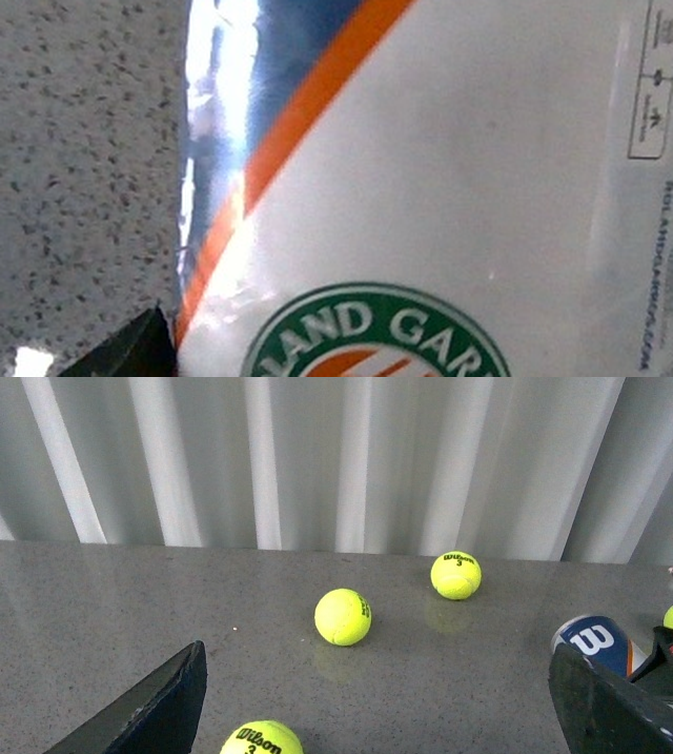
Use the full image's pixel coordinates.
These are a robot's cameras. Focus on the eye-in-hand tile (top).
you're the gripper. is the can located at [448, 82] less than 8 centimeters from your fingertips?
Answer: Yep
